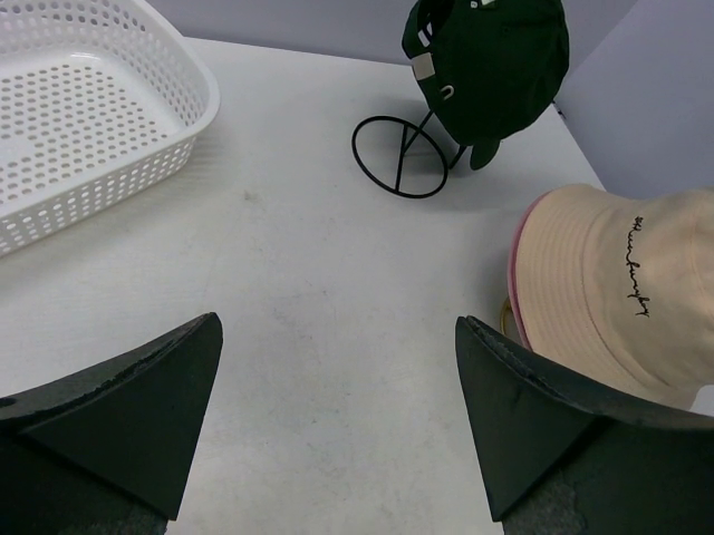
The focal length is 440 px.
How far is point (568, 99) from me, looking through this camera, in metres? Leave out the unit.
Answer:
0.883
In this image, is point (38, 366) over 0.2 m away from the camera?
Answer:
Yes
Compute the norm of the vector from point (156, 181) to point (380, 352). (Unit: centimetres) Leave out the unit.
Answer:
28.7
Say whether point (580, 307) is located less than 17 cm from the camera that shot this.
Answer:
No
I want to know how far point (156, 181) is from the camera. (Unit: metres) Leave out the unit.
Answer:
0.442
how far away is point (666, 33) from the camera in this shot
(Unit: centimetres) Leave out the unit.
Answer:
71.4
